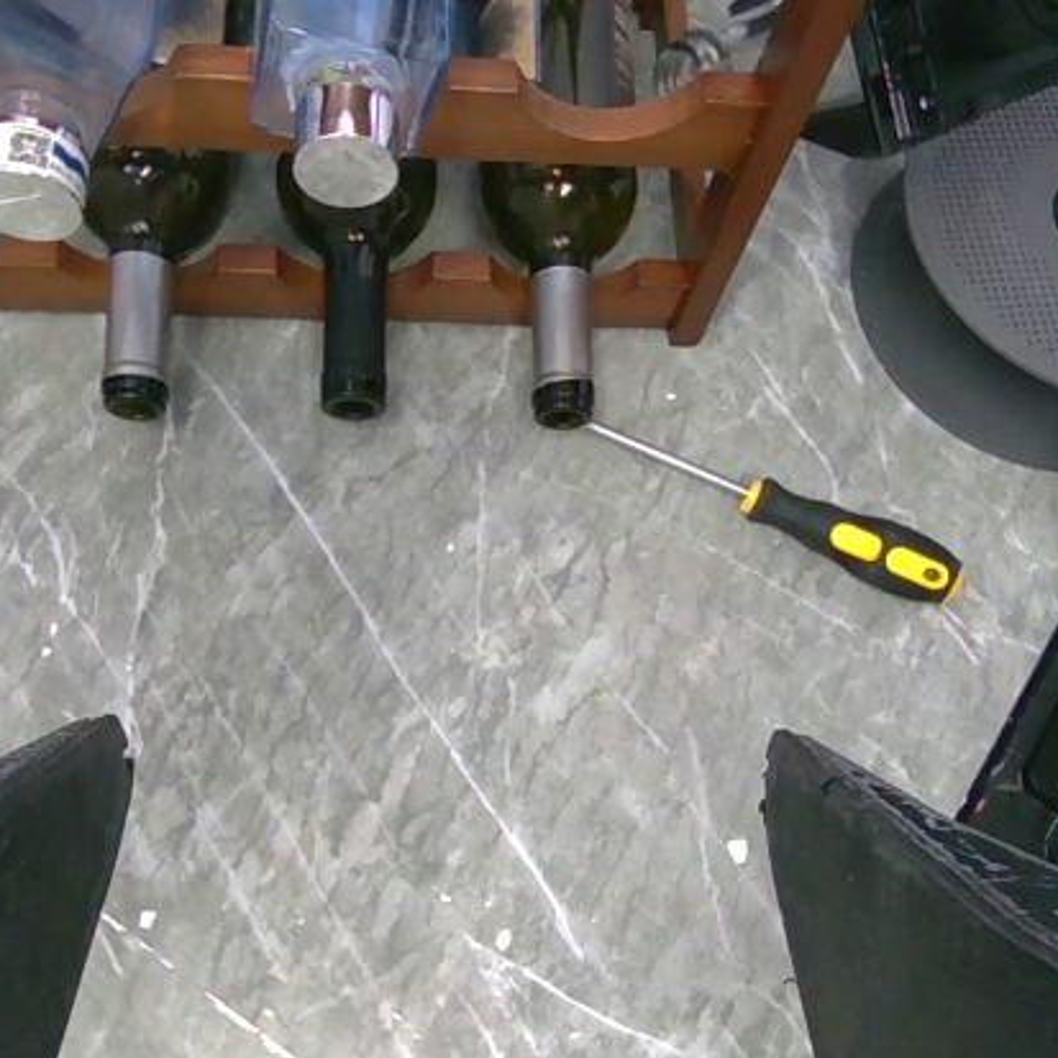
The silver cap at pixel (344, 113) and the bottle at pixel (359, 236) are 0.140 metres apart.
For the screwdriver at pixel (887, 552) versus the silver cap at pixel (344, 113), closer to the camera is the silver cap.
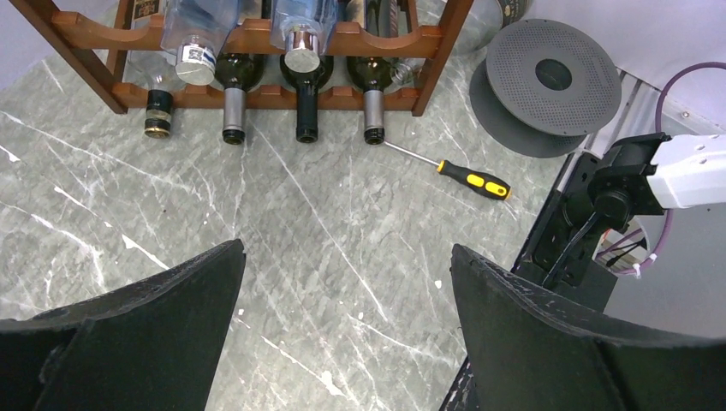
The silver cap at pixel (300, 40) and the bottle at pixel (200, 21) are 0.096 metres apart.
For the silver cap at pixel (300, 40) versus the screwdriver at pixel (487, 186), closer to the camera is the silver cap.
